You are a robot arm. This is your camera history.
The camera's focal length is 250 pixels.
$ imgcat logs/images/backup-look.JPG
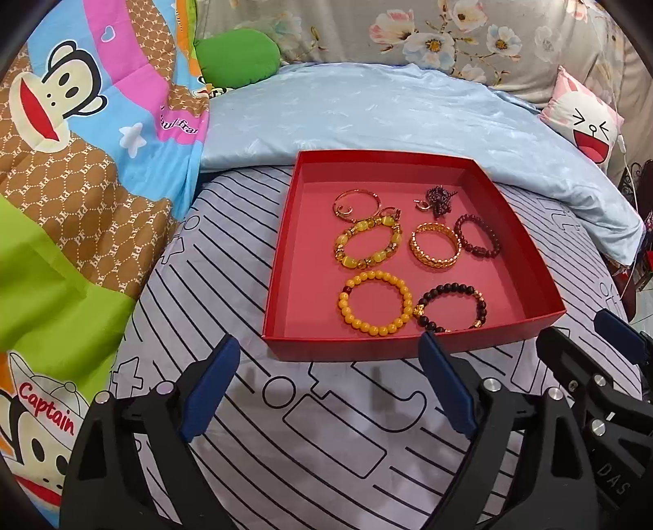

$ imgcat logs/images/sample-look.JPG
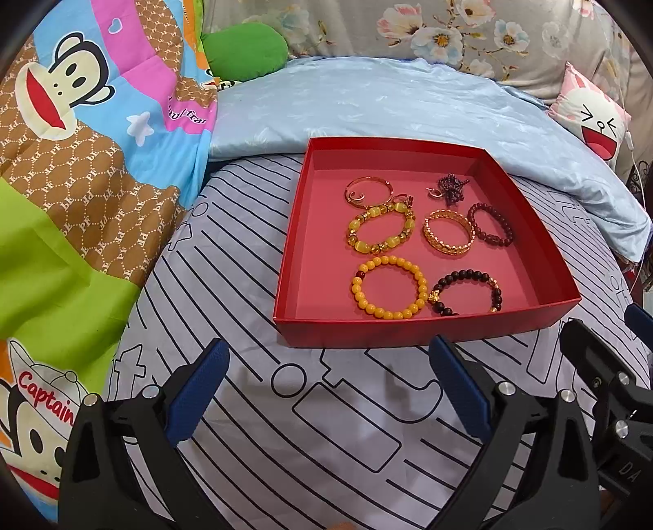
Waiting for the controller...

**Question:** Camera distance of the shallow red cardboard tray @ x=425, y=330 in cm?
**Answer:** Seen from the camera, the shallow red cardboard tray @ x=425, y=330 lies at a depth of 14.4cm.

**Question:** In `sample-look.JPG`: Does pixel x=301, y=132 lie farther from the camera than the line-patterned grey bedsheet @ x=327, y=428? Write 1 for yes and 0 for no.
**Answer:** 1

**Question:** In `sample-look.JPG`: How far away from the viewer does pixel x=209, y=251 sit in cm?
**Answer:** The camera is separated from pixel x=209, y=251 by 24.0cm.

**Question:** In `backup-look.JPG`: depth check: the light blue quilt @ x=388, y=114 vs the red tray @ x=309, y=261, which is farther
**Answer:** As for the light blue quilt @ x=388, y=114 and the red tray @ x=309, y=261, the farther away is the light blue quilt.

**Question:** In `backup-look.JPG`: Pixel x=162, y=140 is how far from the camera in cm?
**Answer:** In camera coordinates, pixel x=162, y=140 has a depth of 34.0cm.

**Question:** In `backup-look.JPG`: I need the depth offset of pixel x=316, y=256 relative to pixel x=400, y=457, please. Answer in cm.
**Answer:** Along the depth axis, pixel x=316, y=256 lies beyond pixel x=400, y=457 by 11.1cm.

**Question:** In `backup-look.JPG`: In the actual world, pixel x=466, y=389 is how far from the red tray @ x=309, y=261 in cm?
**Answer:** The segment joining pixel x=466, y=389 and the red tray @ x=309, y=261 has a length of 19.2cm.

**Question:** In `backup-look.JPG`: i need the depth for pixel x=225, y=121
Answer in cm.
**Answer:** Relative to the camera, pixel x=225, y=121 sits at a depth of 41.1cm.

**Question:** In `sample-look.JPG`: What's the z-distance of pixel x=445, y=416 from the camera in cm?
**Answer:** From the lens, pixel x=445, y=416 is about 13.8cm away.

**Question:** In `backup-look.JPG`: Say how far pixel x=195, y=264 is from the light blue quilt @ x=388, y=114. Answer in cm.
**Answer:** The Euclidean distance from pixel x=195, y=264 to the light blue quilt @ x=388, y=114 measures 42.3cm.

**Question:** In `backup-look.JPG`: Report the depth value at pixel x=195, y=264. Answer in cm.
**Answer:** In camera coordinates, pixel x=195, y=264 has a depth of 24.5cm.

